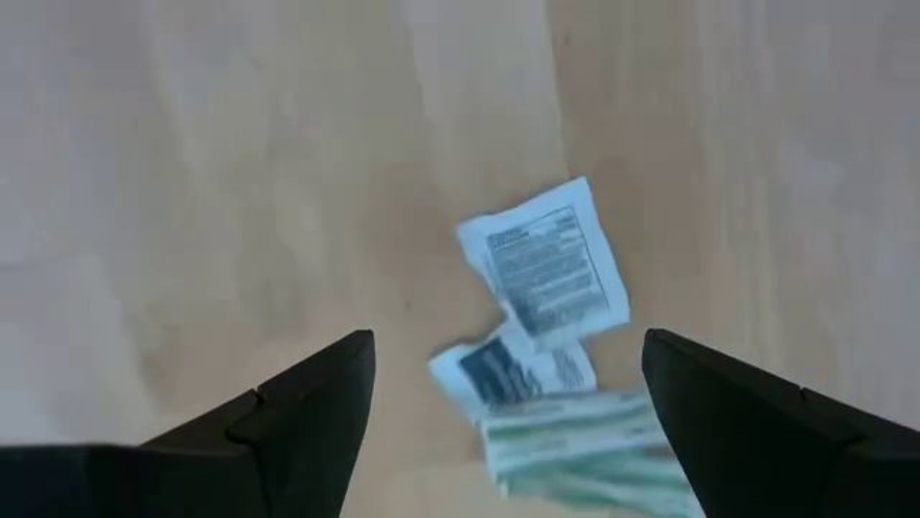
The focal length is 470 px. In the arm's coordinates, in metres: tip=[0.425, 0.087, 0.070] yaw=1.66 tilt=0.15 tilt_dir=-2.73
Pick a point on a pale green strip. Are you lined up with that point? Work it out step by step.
Pale green strip: pixel (577, 441)
Where the gripper would land: (500, 280)
Error right in the picture ≈ 0.031 m
Error up in the picture ≈ -0.065 m
Picture right, in the arm's axes = (cos(yaw), sin(yaw)) = (cos(1.66), sin(1.66)) = (-0.089, 0.996)
Picture up, in the arm's axes = (-sin(yaw), cos(yaw)) = (-0.996, -0.089)
Move = error right × picture right + error up × picture up = 0.031 × (-0.089, 0.996) + (-0.065) × (-0.996, -0.089) = (0.062, 0.037) m
Target = tip + move = (0.425, 0.087) + (0.062, 0.037) = (0.487, 0.124) m
Length of the move = √(0.062² + 0.037²) = 0.072 m
Lined up (within 0.02 m)? 0.072 ≥ 0.02, so no
